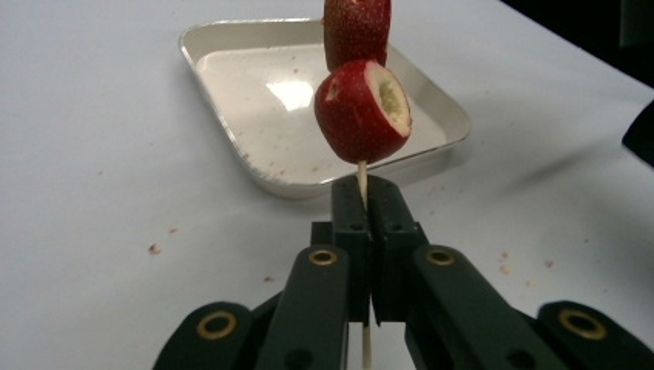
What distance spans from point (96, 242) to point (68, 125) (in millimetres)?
73

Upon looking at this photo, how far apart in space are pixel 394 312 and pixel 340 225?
0.023 meters

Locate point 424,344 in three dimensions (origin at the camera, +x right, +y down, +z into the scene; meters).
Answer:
(0.020, 0.032, 0.068)

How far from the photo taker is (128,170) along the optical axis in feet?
0.505

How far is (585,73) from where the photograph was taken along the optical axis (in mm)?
367

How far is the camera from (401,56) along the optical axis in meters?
0.249

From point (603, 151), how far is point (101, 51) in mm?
368

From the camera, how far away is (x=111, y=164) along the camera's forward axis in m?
0.154

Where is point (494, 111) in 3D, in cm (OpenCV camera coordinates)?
(13.4, -5.9, 26.7)

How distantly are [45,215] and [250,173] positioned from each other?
3.21 inches

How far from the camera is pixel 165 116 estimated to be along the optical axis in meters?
0.182

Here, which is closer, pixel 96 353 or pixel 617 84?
pixel 96 353

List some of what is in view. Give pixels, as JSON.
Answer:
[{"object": "tray", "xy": [253, 165]}, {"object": "skewer", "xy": [361, 179]}]

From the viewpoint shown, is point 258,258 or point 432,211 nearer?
point 258,258

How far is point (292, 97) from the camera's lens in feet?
0.697

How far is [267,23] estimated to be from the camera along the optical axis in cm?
23.9

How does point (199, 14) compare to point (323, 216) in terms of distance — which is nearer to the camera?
point (323, 216)

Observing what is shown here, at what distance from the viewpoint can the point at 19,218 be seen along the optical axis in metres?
0.129
